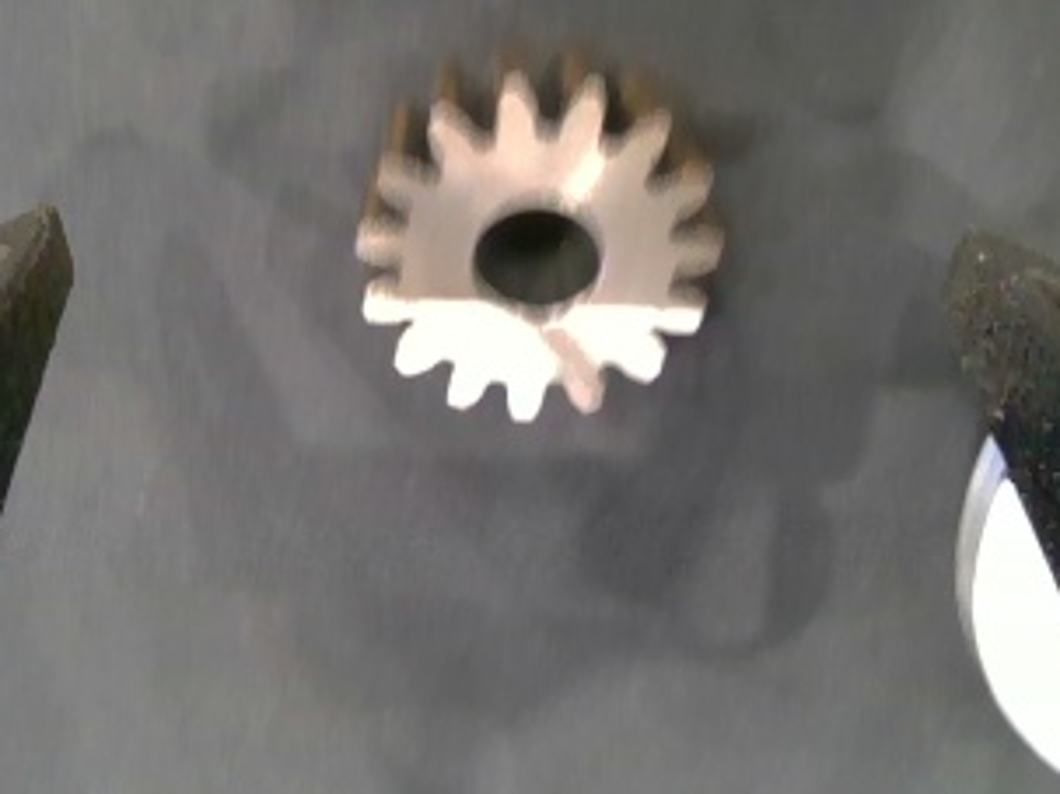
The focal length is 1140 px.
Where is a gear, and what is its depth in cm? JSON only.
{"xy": [540, 239], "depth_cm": 14.0}
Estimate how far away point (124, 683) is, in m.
0.201
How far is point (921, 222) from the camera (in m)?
0.158
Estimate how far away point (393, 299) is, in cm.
13.5
